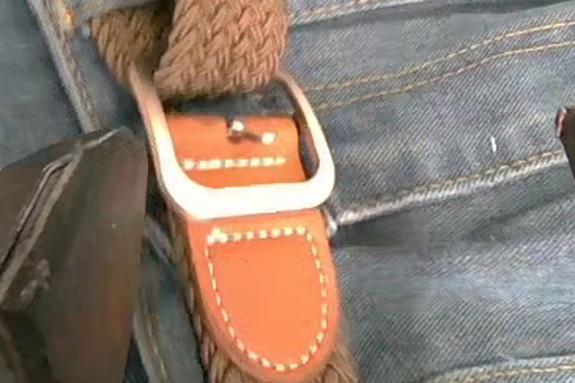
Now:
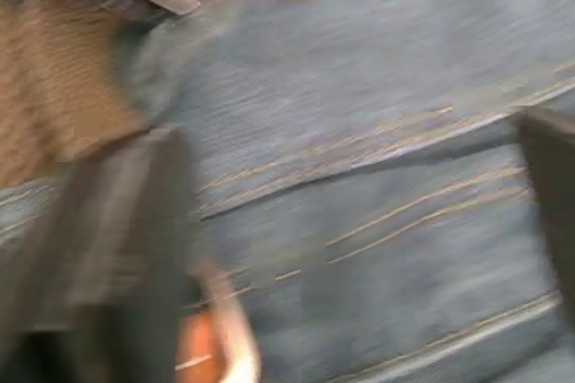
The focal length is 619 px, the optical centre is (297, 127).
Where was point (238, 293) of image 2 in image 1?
[315, 109]
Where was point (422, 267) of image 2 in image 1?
[491, 100]
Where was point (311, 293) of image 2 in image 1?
[383, 114]
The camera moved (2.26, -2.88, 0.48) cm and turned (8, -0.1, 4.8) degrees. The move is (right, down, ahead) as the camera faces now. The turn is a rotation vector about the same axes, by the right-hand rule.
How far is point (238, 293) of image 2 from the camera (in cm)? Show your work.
In image 1: (315, 109)
Lens distortion: small
With the camera's turn undone = (315, 109) rotated by (-8, 0.1, -4.8) degrees = (318, 194)
Parallax in y = 194 − 293 = -99 px
Pixels from centre = 194 − 127 = 67 px
Depth = (focal length × move down − pixels from centre × move ahead) / parallax = (619 × (-2.88) − 67 × 0.48) / (-99) = (-1782.72 − 32.16) / (-99) = -1814.88 / (-99) = 18.3 cm
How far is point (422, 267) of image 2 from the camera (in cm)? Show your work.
In image 1: (491, 100)
Lens distortion: small
With the camera's turn undone = (491, 100) rotated by (-8, 0.1, -4.8) degrees = (493, 170)
Parallax in y = 170 − 267 = -97 px
Pixels from centre = 170 − 127 = 43 px
Depth = (focal length × move down − pixels from centre × move ahead) / parallax = (619 × (-2.88) − 43 × 0.48) / (-97) = (-1782.72 − 20.64) / (-97) = -1803.36 / (-97) = 18.6 cm
